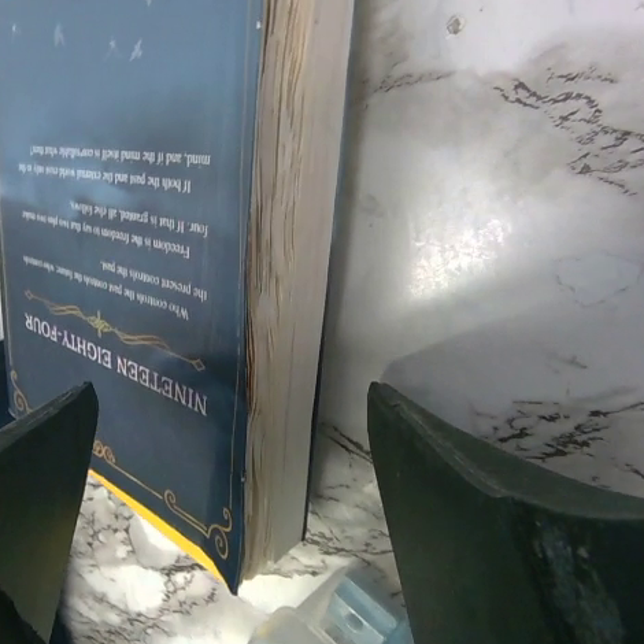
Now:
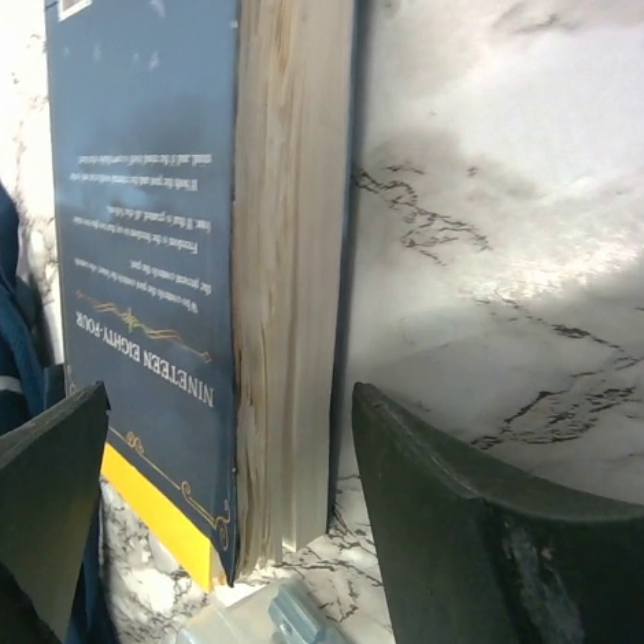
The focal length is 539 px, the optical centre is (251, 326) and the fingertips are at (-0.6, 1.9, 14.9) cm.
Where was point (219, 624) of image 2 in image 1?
[301, 629]
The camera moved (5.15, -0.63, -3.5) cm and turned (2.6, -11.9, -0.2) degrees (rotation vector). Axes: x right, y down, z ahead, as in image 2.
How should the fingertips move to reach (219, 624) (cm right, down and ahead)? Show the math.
Same point in image 1: (301, 629)
Lens distortion: small
Corrected for the turn = (301, 629) rotated by (-2.6, 11.9, 0.2) degrees = (420, 676)
Parallax in x = 420 - 219 = 201 px
Pixels from centre = 420 - 251 = 169 px
Depth = (focal length * move right - pixels from centre * move ahead) / parallax = (539 * 5.15 - 169 * (-3.5)) / 201 = (2775.85 - (-591.5)) / 201 = 3367.35 / 201 = 16.8 cm
Right of the camera = (x - centre x) * depth / focal length = (219 - 251) * 16.8 / 539 = -1.0 cm
Down from the camera = (y - centre y) * depth / focal length = (624 - 326) * 16.8 / 539 = 9.3 cm
From the fingertips = (right, down, depth) - fingertips = (-1.0, 9.3, 16.8) - (-0.6, 1.9, 14.9) = (-0.4, 7.4, 1.9) cm
Between the fingers? no
